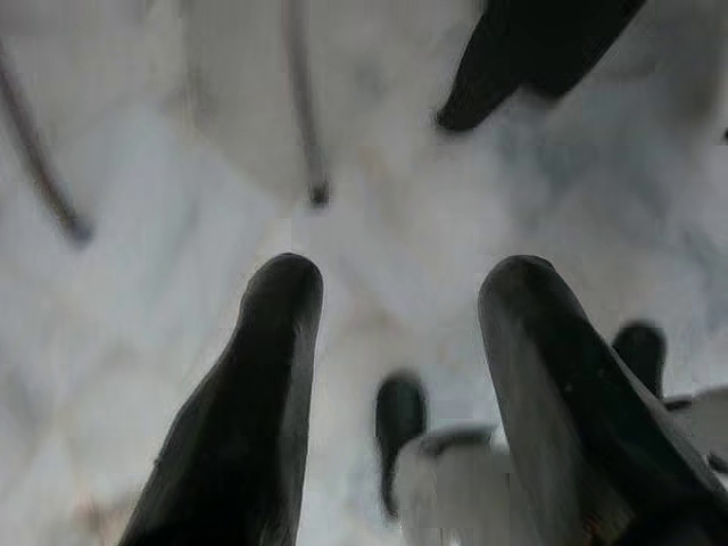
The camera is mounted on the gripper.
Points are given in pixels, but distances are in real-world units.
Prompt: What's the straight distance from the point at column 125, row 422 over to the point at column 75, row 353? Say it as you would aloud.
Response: eleven centimetres

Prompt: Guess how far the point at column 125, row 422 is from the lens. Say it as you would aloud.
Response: sixty centimetres

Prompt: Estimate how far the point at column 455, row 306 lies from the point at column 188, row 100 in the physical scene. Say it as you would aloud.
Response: forty-seven centimetres

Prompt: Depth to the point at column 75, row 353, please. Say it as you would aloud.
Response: sixty centimetres

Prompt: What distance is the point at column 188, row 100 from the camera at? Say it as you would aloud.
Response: sixty-three centimetres

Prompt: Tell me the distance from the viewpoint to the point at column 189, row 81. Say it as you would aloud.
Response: sixty-three centimetres

